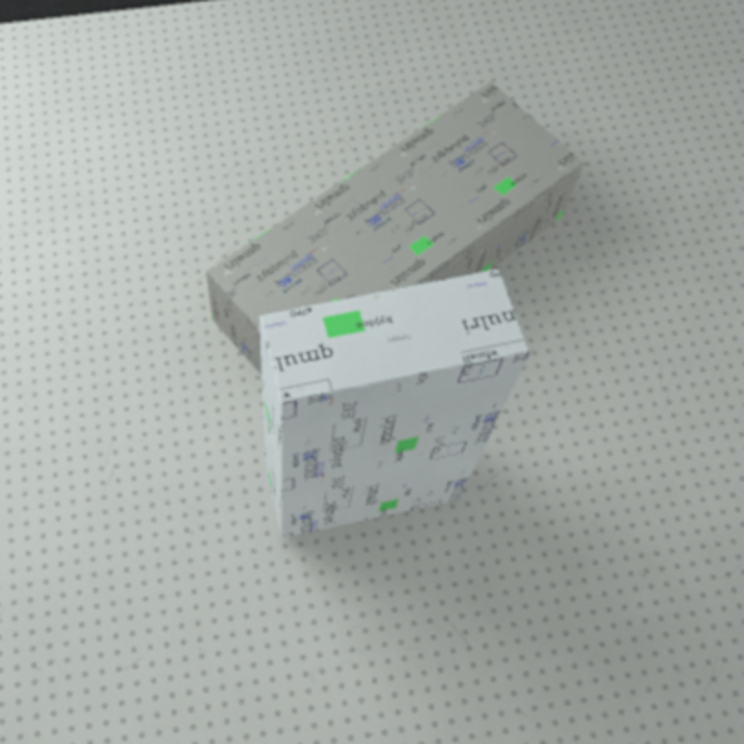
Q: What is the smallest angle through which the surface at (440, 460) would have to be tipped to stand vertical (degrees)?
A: approx. 0°
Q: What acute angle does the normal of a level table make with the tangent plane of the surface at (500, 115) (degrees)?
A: approx. 90°
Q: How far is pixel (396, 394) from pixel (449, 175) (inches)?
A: approx. 9.4 inches
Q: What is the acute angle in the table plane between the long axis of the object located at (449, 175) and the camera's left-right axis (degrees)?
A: approx. 41°
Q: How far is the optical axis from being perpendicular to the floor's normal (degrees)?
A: approx. 63°
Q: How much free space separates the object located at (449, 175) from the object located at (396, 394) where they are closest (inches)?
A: approx. 1.3 inches
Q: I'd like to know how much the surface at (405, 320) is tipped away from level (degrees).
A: approx. 0°
